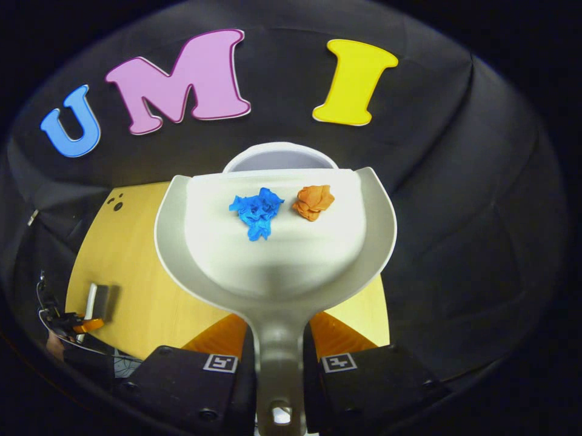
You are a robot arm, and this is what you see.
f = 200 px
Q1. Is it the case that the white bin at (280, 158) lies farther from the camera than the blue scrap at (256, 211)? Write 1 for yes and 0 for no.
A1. 1

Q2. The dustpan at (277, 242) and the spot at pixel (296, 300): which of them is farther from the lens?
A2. The dustpan at (277, 242).

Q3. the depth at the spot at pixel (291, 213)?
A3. ~17.4 cm.

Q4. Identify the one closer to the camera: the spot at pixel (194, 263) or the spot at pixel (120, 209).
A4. The spot at pixel (194, 263).

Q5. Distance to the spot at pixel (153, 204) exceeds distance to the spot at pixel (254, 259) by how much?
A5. ~37.6 cm.

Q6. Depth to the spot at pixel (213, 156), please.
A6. ~50.2 cm.

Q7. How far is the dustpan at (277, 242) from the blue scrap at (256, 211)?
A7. ~3.7 cm.

